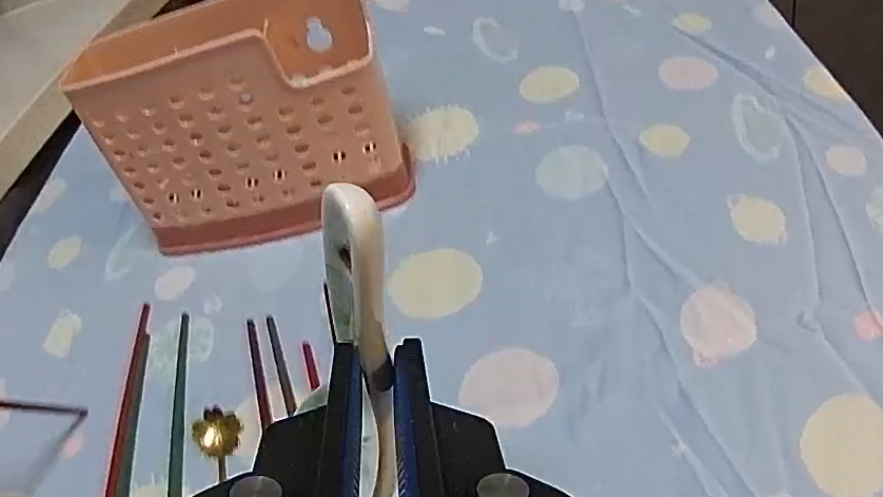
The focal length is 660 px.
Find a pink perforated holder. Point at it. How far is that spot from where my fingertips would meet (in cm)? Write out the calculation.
Where the fingertips would meet: at (385, 383), depth: about 12.9 cm
Pink perforated holder: at (226, 110), depth: about 36.0 cm
Ahead = object depth - fingertip depth = 36.0 - 12.9 = 23.1 cm
Right of the fingertips: about -8.7 cm
Down from the fingertips: about -8.8 cm
Distance = sqrt(ahead^2 + right^2 + down^2) = sqrt(23.1^2 + (-8.7)^2 + (-8.8)^2) = 26.2 cm
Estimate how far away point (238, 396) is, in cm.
34.0
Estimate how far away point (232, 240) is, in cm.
42.8
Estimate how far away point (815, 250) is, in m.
0.30
